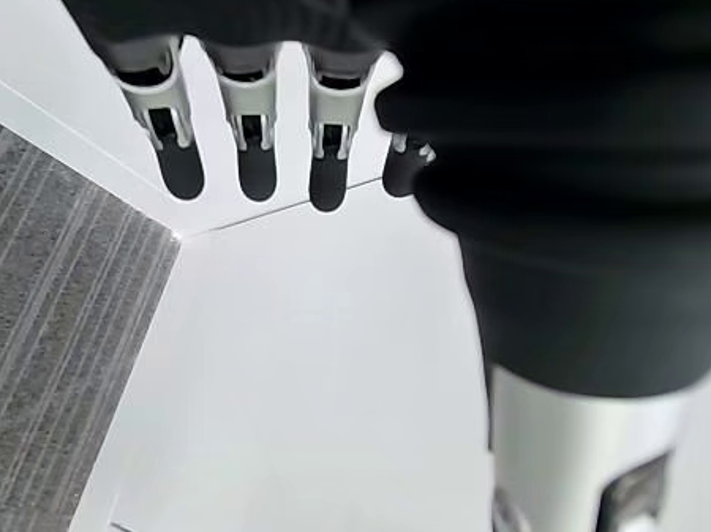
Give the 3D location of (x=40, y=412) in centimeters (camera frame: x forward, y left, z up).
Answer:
(61.4, 41.1, -19.2)

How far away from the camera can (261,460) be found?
0.46 m

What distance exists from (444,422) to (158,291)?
56.4cm

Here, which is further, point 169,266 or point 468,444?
point 169,266

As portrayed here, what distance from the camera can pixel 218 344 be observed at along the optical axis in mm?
601

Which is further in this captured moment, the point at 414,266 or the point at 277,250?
the point at 277,250

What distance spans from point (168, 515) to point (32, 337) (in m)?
0.30

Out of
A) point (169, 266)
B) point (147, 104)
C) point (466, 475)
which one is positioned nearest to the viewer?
point (147, 104)

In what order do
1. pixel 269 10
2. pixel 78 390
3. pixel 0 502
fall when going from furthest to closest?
pixel 78 390
pixel 0 502
pixel 269 10

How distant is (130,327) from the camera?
2.382 feet

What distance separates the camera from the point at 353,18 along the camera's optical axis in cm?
6.6

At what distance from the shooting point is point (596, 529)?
0.218ft

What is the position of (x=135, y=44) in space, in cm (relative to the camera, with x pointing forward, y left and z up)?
(11.5, 5.1, 5.1)

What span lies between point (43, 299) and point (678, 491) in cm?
70.4

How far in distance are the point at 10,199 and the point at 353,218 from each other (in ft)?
1.49

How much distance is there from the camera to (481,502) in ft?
1.04

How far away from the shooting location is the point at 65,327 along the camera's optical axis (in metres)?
0.66

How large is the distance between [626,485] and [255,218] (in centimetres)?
66.5

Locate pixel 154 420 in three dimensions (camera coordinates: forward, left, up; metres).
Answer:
(0.612, 0.260, -0.200)

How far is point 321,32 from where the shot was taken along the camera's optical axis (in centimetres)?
7.9

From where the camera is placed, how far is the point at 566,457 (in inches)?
2.50

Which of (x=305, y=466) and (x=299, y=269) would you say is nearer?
(x=305, y=466)

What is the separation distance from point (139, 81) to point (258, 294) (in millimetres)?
479
